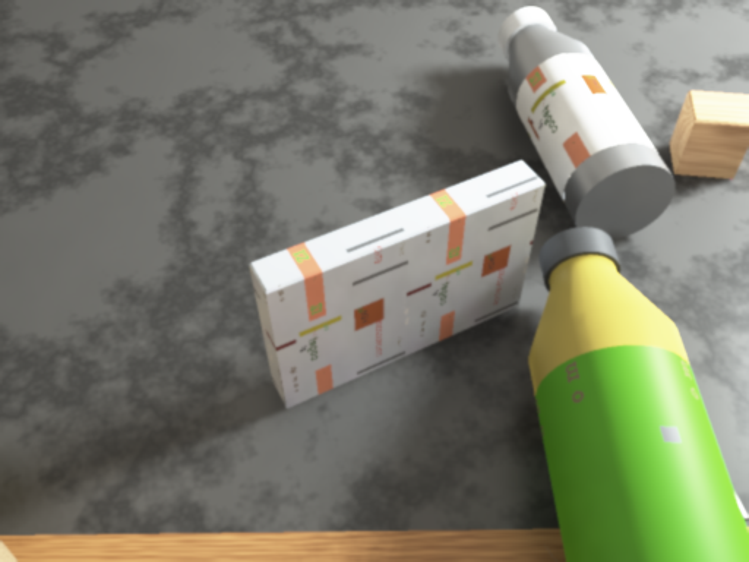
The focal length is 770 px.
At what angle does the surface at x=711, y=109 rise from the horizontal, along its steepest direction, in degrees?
0
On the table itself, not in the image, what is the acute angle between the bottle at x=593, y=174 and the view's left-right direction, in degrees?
79
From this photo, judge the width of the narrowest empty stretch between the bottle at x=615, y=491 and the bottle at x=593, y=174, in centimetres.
2.8
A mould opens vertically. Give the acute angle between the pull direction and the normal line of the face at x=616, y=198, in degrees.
90
